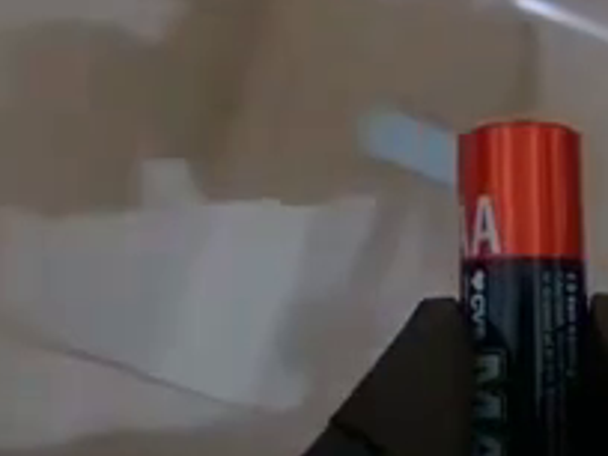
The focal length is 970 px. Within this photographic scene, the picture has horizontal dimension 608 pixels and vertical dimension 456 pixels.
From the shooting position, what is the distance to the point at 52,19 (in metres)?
0.173

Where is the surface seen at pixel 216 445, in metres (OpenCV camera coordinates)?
(-0.017, 0.043, 0.198)

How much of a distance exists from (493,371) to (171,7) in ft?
0.349

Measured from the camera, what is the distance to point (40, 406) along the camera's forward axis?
0.193 metres

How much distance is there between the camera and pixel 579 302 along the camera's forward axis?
3.70 inches

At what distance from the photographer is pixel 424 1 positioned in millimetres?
175

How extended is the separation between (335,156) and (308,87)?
0.046 ft

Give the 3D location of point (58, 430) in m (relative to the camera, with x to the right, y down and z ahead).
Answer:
(-0.046, 0.039, 0.195)

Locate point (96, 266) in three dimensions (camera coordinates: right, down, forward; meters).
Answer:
(-0.038, 0.007, 0.186)

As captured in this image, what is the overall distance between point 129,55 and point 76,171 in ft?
0.077

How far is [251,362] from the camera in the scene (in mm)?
193

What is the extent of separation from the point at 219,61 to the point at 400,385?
0.107 meters

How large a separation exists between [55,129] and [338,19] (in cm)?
5.4

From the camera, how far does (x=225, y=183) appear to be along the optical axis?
183 millimetres

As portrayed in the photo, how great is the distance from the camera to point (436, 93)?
180 millimetres

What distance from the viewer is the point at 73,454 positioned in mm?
196

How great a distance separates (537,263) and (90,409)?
0.123 meters

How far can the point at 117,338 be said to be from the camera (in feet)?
0.623
